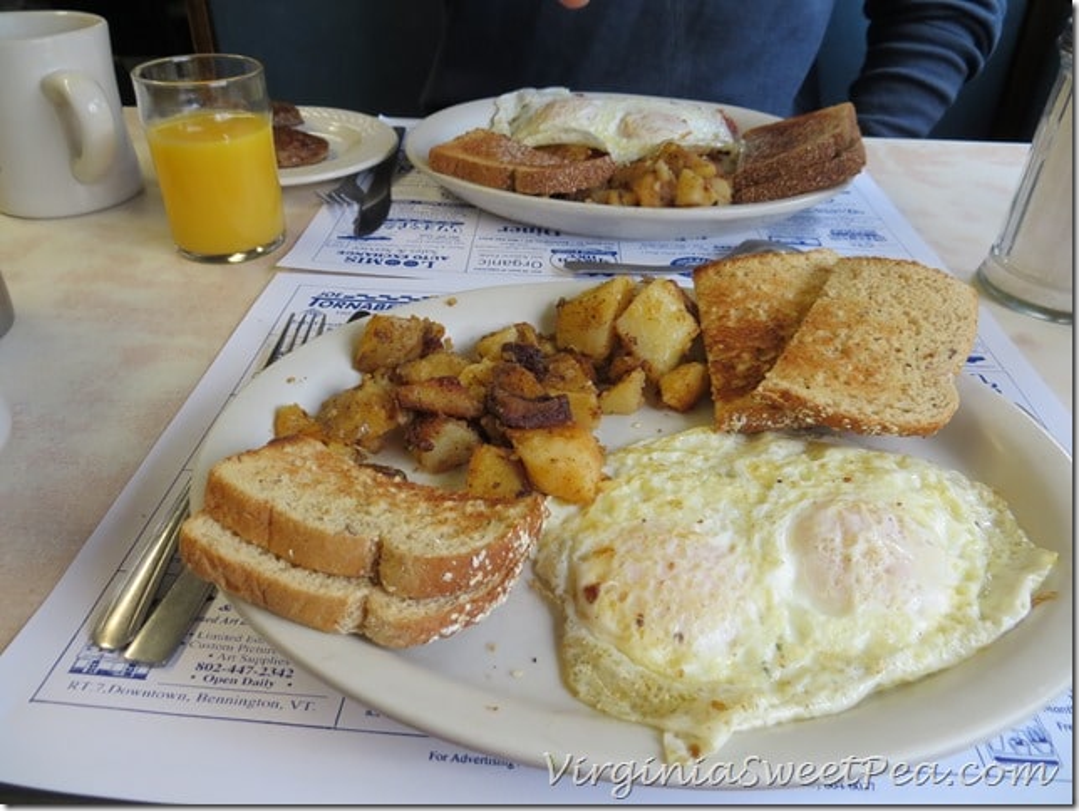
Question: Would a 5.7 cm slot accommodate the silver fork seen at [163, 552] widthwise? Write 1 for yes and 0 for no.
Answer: 1

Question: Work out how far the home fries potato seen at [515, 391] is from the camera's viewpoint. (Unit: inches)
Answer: 17.3 in

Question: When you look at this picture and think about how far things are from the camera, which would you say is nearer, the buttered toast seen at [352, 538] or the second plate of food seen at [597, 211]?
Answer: The buttered toast

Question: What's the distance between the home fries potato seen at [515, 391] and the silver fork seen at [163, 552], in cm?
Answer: 14.3 cm

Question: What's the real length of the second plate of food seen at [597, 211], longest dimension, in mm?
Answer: 239 mm

